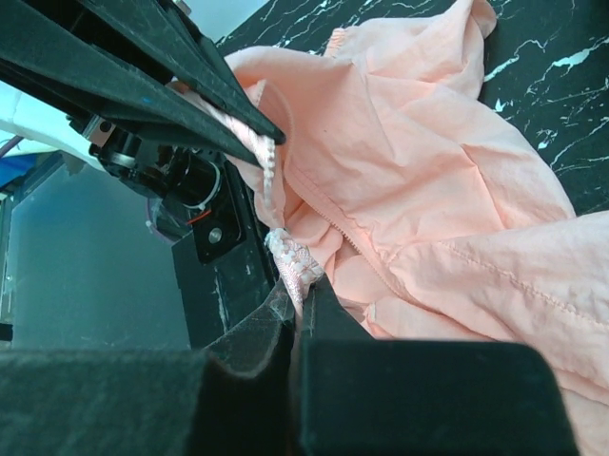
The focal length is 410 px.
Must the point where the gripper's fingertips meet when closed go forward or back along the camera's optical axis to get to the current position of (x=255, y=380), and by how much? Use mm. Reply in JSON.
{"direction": "back", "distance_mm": 104}

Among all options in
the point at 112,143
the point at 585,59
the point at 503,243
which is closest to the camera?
the point at 503,243

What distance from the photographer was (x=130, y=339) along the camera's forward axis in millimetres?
534

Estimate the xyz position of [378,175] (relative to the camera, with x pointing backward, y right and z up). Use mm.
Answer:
(-319, 58, 41)

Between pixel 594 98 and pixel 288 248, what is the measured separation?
338mm

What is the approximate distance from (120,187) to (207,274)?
27.7cm

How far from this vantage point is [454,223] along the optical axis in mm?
318

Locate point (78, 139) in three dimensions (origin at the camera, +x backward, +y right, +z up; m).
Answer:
(-0.415, -0.221, 0.087)

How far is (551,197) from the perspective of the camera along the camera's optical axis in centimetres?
27.4

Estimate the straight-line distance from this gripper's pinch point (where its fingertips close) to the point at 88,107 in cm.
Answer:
10.6

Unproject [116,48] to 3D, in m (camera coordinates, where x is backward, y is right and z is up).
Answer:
(-0.152, -0.068, 0.065)

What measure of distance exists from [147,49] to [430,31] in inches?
12.88

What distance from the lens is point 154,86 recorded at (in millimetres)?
150

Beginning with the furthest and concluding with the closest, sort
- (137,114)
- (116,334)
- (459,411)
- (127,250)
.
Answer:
(127,250) → (116,334) → (137,114) → (459,411)

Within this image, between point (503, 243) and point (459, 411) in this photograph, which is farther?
point (503, 243)

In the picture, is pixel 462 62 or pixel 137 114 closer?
pixel 137 114

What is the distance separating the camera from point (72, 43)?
14.0 cm

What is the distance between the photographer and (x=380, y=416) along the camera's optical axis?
1.17 inches

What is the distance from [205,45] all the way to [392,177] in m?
0.18

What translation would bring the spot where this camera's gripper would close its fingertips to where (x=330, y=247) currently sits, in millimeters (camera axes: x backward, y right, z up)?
(-224, 24, 1)

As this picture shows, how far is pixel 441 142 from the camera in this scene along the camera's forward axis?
1.037 feet

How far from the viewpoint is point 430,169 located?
0.32 meters

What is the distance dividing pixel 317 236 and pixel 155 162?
190 millimetres

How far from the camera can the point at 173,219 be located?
0.57 metres

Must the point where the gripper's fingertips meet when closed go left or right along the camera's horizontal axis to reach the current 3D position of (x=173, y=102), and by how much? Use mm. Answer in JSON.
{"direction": "left", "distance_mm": 47}

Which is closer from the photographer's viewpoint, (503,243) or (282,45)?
(503,243)

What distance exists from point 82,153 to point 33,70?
0.31 metres
